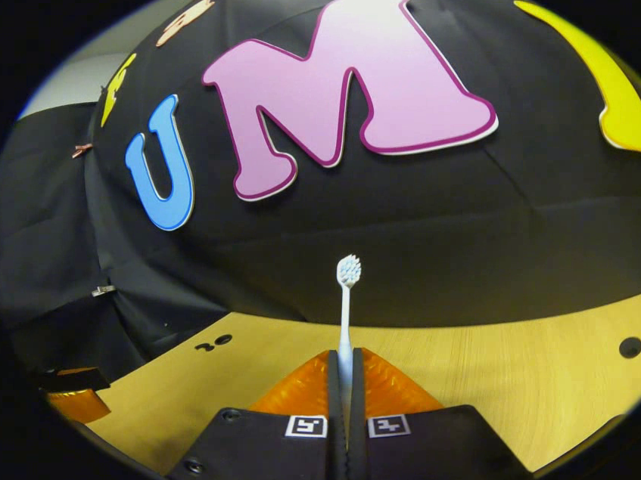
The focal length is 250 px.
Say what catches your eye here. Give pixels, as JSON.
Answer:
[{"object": "toothbrush", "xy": [346, 307]}]

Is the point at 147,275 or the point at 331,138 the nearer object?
the point at 331,138

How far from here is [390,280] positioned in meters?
0.34

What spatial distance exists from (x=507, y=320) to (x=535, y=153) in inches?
11.44

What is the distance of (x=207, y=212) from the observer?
16.73 inches

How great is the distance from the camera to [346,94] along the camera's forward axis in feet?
0.74

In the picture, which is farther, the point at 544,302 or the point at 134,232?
the point at 134,232

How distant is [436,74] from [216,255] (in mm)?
532

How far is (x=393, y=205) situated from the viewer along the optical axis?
0.27 m

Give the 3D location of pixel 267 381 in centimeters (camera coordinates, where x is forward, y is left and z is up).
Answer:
(36.3, 10.2, -28.6)

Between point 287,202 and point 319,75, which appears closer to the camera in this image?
point 319,75

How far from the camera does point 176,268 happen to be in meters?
0.65

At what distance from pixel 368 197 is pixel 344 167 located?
4.9 cm

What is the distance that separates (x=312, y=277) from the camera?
0.41 metres

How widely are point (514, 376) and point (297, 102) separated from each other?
48.4 cm

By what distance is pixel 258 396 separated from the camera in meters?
0.32

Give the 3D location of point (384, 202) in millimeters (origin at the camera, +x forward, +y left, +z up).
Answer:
(276, -75, 50)

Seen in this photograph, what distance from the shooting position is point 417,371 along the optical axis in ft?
0.94
